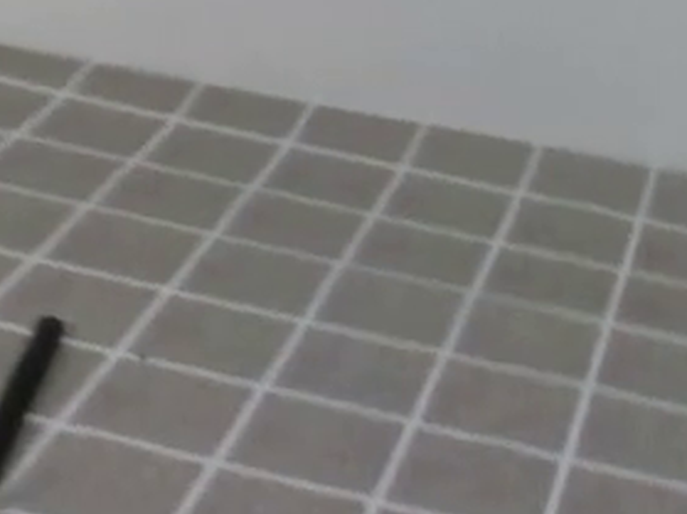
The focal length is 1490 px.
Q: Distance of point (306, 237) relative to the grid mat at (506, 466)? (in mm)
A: 118 mm.
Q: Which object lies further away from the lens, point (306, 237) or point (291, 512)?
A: Point (306, 237).
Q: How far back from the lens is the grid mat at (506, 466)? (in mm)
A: 383 mm.
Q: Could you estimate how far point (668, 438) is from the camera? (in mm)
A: 394 mm.
